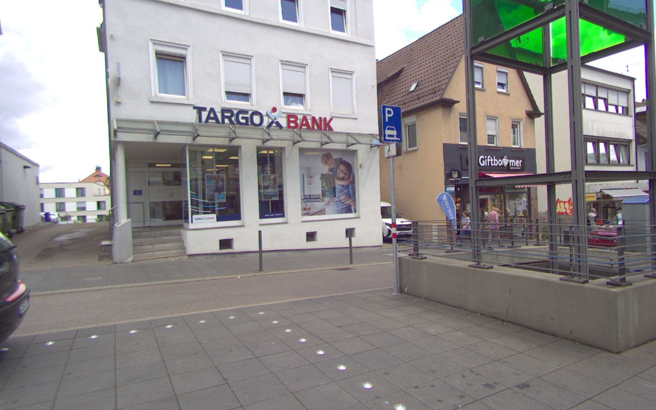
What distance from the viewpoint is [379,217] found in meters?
17.2

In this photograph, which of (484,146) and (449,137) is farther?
(484,146)

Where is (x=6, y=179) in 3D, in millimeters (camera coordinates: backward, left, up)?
(-19403, 17091, 1322)

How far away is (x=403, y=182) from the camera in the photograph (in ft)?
62.5

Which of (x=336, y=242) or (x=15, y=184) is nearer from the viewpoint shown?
(x=336, y=242)

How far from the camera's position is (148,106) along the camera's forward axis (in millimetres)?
10589

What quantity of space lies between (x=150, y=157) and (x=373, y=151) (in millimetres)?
8837

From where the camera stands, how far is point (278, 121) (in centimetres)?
1267

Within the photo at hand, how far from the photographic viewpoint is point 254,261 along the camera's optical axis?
10325 mm

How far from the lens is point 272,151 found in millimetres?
14505

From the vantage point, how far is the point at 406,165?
18.8m

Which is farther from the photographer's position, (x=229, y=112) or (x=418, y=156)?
(x=418, y=156)

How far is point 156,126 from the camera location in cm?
1049

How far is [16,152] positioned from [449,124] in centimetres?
2440

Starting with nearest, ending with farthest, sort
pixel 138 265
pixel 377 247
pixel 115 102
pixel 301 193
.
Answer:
pixel 138 265 < pixel 115 102 < pixel 301 193 < pixel 377 247

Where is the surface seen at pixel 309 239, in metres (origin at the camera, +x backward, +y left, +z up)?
(-13.29, 0.66, -1.20)

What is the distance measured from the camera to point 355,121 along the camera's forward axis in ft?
47.0

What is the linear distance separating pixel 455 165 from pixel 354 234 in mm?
6478

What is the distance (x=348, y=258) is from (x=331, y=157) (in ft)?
14.9

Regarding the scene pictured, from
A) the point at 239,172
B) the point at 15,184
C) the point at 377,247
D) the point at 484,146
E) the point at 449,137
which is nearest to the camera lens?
the point at 239,172

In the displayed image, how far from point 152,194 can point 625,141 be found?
31227 mm

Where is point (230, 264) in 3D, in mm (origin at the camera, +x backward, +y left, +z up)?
(-9874, 2617, -1548)

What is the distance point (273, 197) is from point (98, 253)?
5550 millimetres
